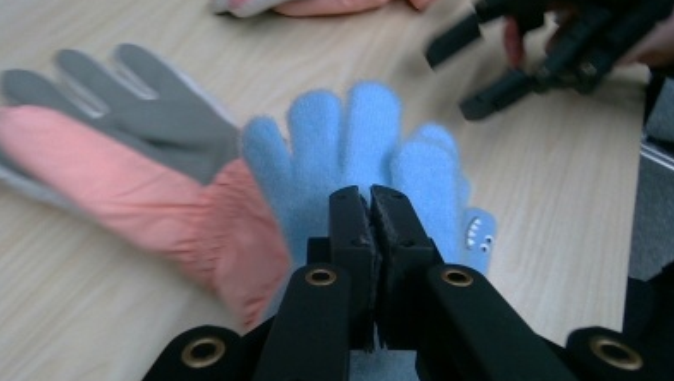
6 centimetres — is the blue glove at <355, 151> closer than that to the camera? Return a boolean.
False

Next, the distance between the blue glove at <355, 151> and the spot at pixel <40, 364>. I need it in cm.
Around 17.6 centimetres.

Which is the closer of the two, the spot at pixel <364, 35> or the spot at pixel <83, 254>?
The spot at pixel <83, 254>.

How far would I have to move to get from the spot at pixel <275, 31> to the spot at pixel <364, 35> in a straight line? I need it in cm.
Around 7.4 centimetres.

